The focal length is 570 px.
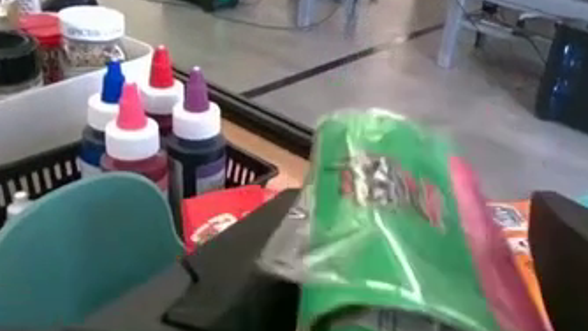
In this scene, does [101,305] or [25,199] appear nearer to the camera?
[101,305]

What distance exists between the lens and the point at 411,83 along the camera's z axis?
295.5cm

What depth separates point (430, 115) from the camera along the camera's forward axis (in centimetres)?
262.2

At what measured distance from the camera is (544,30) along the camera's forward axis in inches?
121.93

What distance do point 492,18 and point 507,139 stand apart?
117.5 centimetres

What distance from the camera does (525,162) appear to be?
90.56 inches

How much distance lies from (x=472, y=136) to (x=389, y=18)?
1.751 m

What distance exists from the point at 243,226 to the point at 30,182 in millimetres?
315

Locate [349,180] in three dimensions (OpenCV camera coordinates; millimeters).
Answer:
(8, 2, 83)

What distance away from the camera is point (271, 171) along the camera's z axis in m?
0.397

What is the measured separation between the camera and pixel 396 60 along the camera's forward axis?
10.620ft

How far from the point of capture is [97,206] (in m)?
0.238

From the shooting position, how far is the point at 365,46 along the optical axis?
3.388 metres

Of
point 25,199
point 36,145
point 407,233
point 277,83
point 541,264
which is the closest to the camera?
point 407,233

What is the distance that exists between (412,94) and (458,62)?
65.3 centimetres

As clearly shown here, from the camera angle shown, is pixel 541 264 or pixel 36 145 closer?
pixel 541 264

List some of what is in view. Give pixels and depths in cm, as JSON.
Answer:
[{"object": "green packet", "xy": [400, 266], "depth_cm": 7.0}]

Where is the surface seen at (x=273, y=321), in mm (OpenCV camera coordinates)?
(-2, 22, 84)
